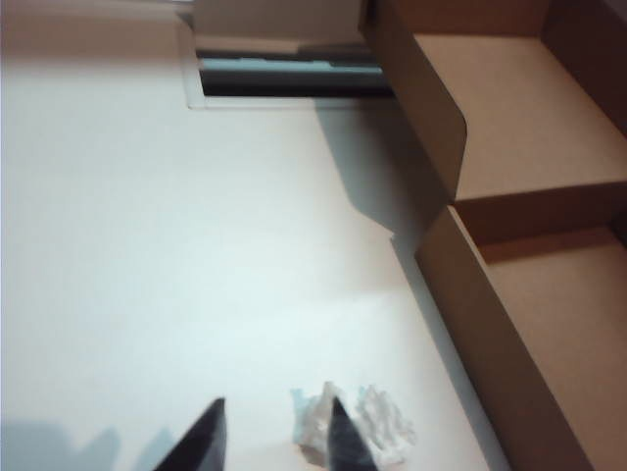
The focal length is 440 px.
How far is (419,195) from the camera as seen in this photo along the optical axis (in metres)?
0.363

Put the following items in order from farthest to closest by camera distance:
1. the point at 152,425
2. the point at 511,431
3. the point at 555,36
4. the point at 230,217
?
the point at 555,36 → the point at 230,217 → the point at 511,431 → the point at 152,425

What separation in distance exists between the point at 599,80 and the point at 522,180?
156mm

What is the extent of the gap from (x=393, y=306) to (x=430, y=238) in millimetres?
53

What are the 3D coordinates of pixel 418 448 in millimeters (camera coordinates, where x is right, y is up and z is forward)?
(55, -119, 252)

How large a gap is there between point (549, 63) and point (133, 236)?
1.263ft

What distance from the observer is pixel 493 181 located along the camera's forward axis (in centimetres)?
30.1

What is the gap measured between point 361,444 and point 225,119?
32.5 centimetres

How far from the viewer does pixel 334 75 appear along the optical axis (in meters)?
0.427

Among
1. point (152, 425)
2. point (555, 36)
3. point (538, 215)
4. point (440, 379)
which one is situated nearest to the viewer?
point (152, 425)

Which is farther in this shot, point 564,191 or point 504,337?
point 564,191

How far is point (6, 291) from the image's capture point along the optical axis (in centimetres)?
25.0

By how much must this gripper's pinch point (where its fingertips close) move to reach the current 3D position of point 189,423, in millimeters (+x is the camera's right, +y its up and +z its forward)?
(-60, -60, 139)

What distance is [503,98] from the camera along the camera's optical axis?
0.360 m

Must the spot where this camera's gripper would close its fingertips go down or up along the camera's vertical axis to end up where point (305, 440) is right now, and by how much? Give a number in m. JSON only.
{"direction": "down", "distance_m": 0.070}

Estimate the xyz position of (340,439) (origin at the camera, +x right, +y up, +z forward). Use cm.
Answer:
(0.3, -3.7, 8.3)

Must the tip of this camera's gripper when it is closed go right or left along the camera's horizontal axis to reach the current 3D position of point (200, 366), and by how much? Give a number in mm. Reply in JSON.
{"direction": "left", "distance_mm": 59}

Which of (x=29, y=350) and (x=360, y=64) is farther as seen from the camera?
(x=360, y=64)

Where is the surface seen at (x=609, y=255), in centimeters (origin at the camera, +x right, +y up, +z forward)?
(23.8, -1.6, 36.9)

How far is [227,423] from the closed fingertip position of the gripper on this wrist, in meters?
0.160

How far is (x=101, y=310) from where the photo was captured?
25.6 cm

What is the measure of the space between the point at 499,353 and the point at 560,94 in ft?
0.823

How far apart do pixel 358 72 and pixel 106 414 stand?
35.9cm

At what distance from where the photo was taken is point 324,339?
27.6 cm

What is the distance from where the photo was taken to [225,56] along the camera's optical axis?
408mm

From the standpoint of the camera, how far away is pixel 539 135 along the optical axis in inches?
13.46
